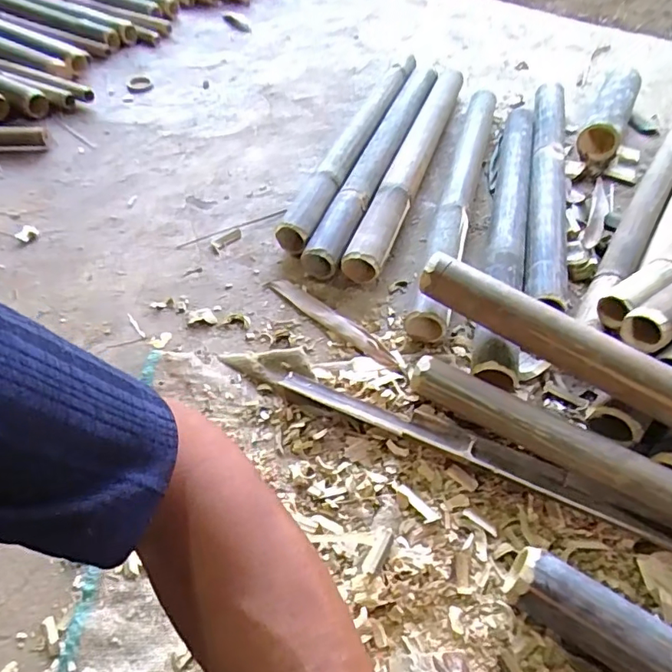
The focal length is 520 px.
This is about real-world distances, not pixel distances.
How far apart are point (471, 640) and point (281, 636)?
0.324 meters

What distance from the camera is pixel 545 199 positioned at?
80.6 cm

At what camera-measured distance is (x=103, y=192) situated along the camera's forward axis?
89.6 centimetres

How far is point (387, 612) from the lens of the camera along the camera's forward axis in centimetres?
48.7

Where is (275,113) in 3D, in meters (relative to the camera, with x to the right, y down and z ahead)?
(-0.121, -0.450, 1.050)

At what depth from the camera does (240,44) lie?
121.0 centimetres

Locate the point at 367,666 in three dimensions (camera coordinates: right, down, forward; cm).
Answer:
(1.4, 15.1, 23.9)

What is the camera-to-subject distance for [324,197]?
80.2cm

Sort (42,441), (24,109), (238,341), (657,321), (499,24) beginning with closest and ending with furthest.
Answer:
(42,441) → (657,321) → (238,341) → (24,109) → (499,24)

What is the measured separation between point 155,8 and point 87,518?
1.421m

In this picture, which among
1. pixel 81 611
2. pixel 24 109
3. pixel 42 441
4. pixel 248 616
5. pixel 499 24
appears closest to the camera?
pixel 42 441

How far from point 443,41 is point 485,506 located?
44.85 inches

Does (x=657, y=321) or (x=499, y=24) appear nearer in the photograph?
(x=657, y=321)

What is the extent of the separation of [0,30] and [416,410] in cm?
122.0

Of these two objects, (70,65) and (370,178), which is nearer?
(370,178)

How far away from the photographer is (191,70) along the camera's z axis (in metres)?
1.153

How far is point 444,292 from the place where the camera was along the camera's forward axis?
60.4 centimetres

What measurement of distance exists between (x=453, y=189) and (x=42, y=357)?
2.366ft

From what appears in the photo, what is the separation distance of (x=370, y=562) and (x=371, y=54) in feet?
3.661

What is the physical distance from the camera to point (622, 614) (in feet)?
1.453

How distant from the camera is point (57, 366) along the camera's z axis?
0.661 feet

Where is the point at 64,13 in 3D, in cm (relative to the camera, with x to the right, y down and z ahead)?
(-67.8, -80.5, 129.9)

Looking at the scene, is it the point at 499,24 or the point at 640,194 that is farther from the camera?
the point at 499,24
